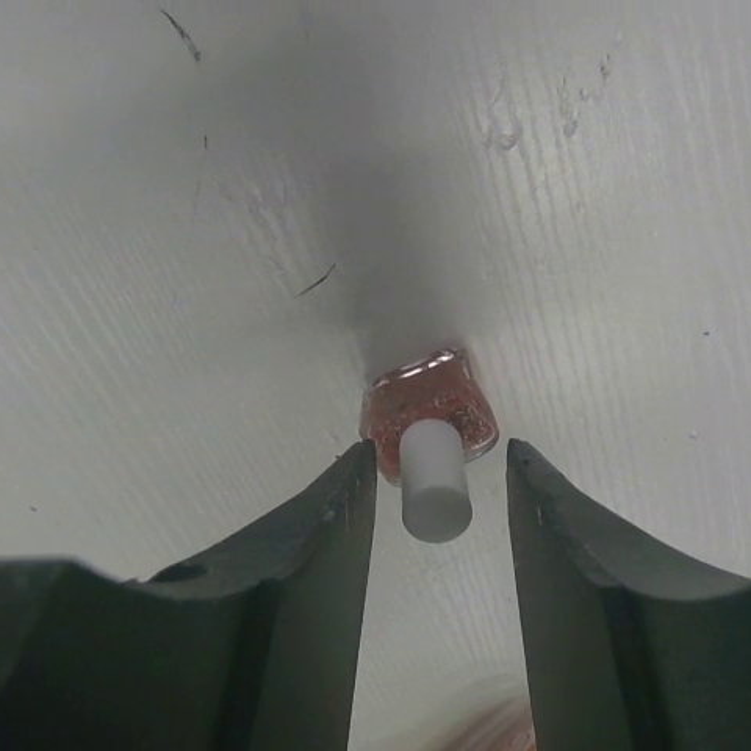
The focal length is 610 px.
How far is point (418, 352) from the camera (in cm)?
18.7
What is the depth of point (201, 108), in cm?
15.6
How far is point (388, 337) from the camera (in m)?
0.18
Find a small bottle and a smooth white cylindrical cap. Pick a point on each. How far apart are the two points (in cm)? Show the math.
Small bottle: at (431, 401), depth ≈ 16.8 cm
Smooth white cylindrical cap: at (437, 487), depth ≈ 13.6 cm
Offset across the image ≈ 1.8 cm
Depth offset = 16.8 - 13.6 = 3.2 cm
Distance = sqrt(offset across the image^2 + depth offset^2) = sqrt(1.8^2 + 3.2^2) = 3.7 cm
